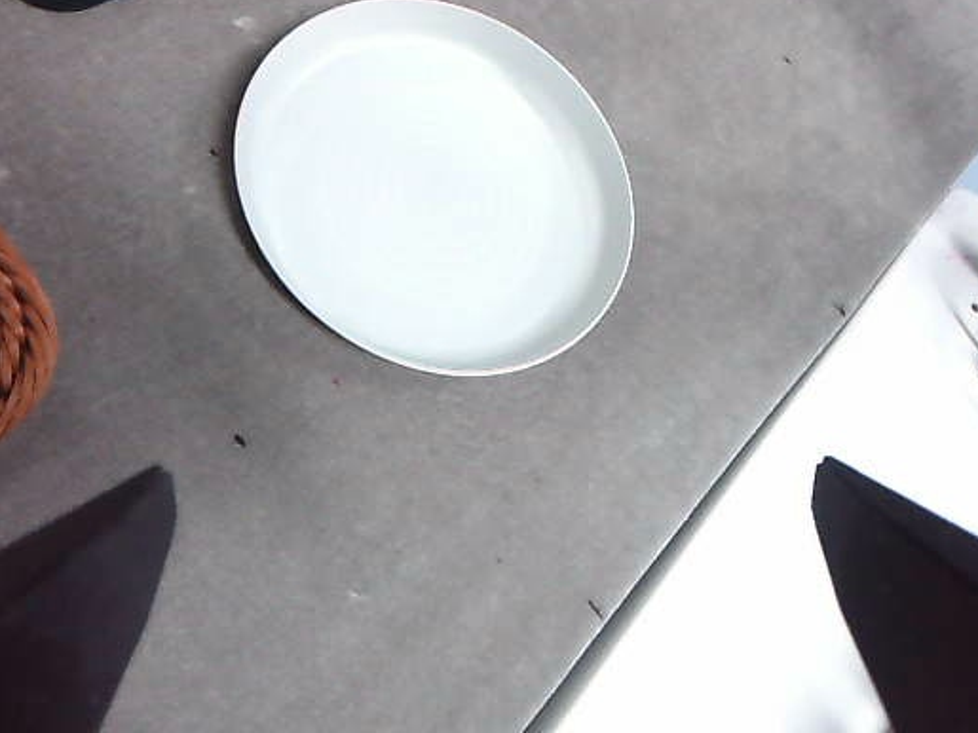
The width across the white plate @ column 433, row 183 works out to 18.7 cm.
